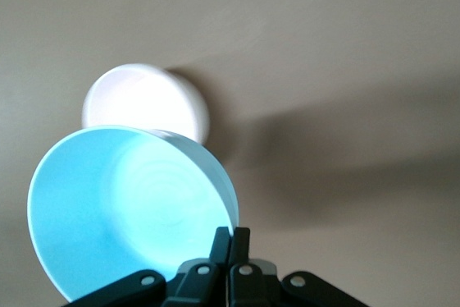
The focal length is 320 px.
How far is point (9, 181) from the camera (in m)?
0.413
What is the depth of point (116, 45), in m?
0.329
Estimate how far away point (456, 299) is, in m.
0.299
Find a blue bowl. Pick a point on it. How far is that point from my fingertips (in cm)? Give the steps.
Where the fingertips would meet: at (234, 246), depth: about 16.4 cm
Blue bowl: at (125, 199), depth: about 20.1 cm
Ahead = object depth - fingertip depth = 20.1 - 16.4 = 3.7 cm
Right of the fingertips: about -7.2 cm
Down from the fingertips: about -1.6 cm
Total distance = sqrt(ahead^2 + right^2 + down^2) = sqrt(3.7^2 + (-7.2)^2 + (-1.6)^2) = 8.3 cm
